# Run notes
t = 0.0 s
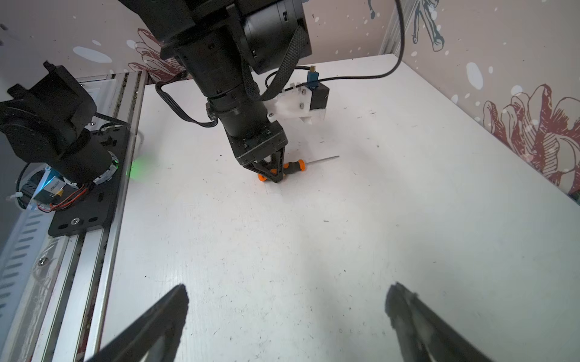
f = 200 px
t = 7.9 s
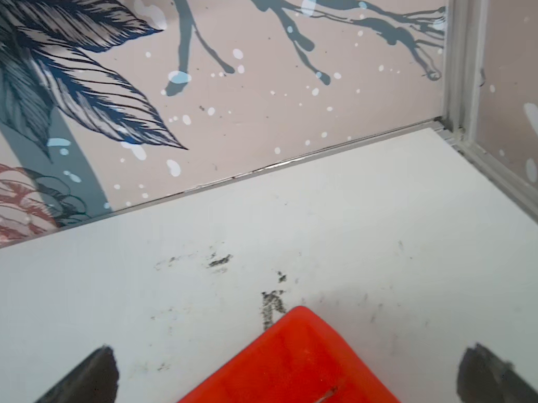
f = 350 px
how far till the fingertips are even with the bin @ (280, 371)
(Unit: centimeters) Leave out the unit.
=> 11.0
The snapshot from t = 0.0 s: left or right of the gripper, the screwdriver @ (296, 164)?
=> right
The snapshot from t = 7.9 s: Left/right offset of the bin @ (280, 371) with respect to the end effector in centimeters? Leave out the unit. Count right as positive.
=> -0.6
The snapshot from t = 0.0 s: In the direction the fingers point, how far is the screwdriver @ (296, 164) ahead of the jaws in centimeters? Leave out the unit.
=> 25.6
